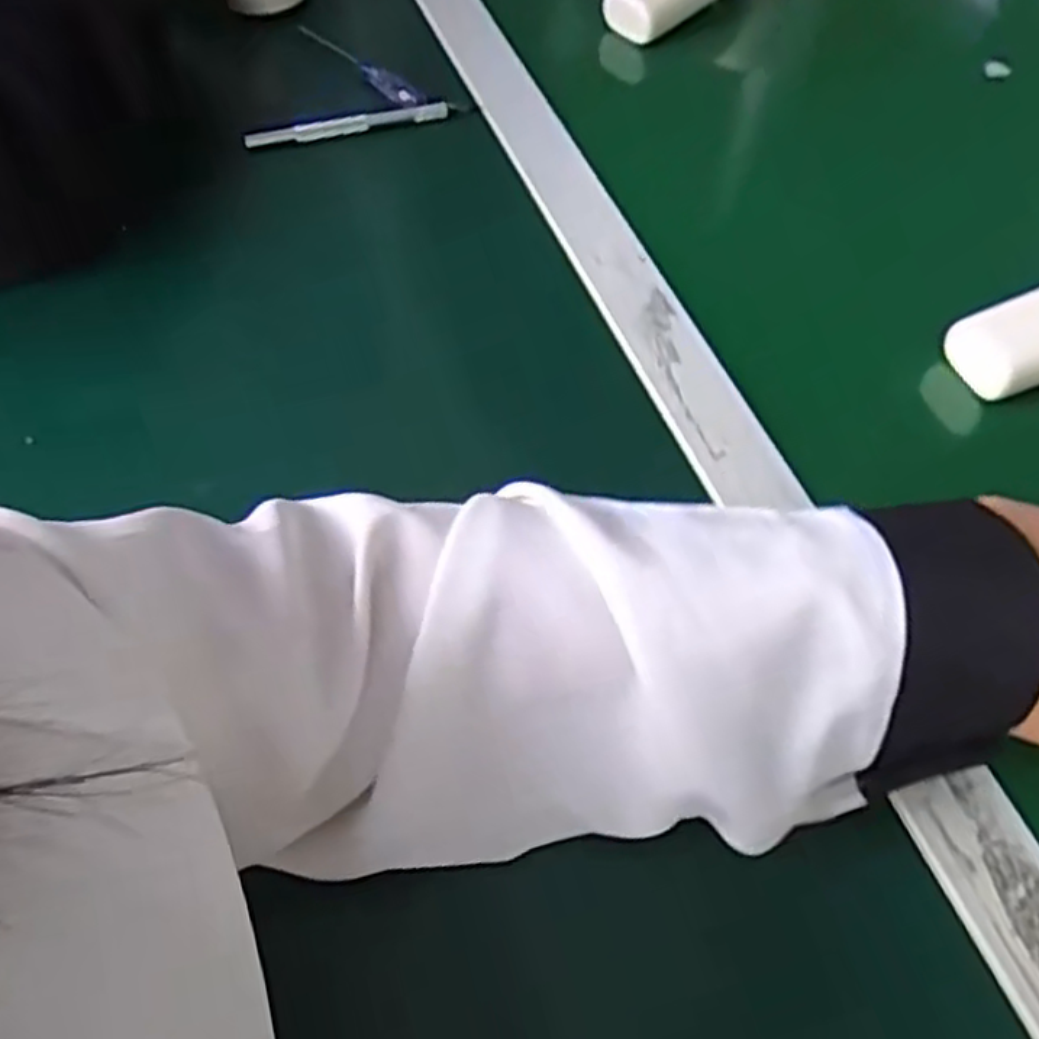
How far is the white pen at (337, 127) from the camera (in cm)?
53.8
